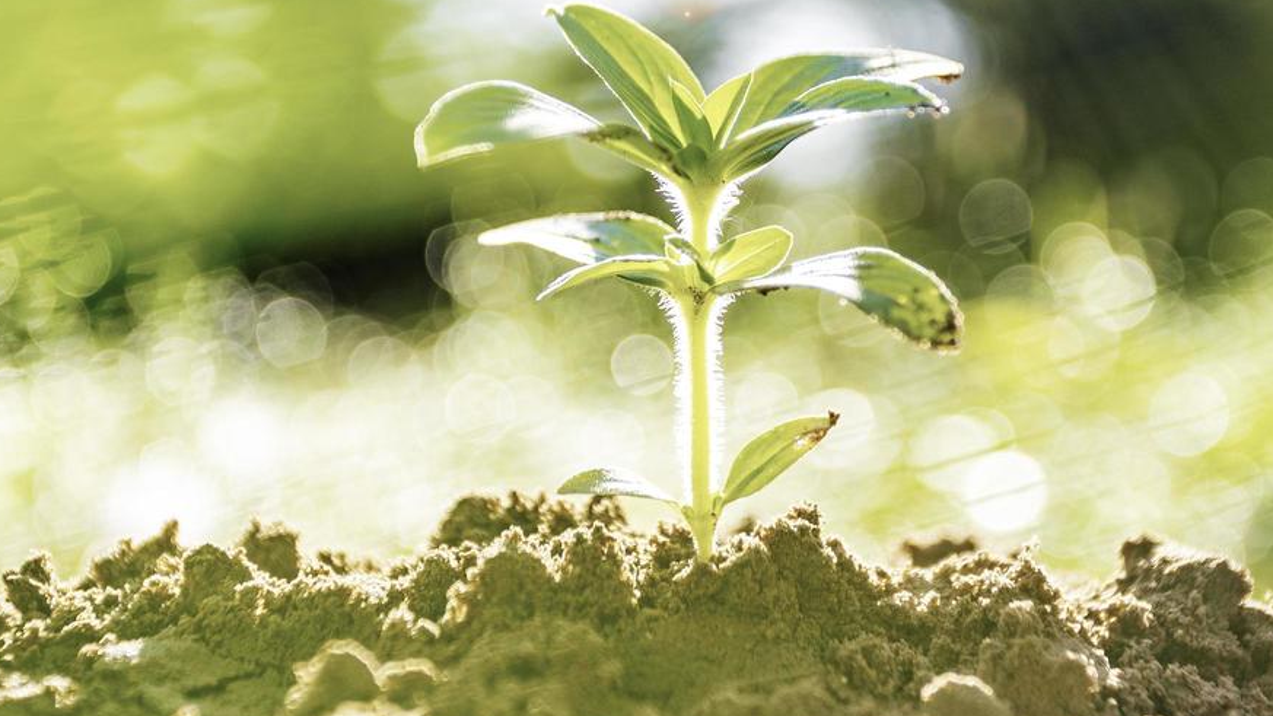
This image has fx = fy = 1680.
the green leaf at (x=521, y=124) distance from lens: 10.9 inches
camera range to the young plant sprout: 12.2 inches
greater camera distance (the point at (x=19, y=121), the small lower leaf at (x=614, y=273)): The point at (x=19, y=121)
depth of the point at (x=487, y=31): 17.1 inches
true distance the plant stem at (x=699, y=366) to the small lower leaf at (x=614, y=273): 1.3 inches
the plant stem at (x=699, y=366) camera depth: 12.3 inches
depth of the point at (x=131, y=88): 14.0 inches
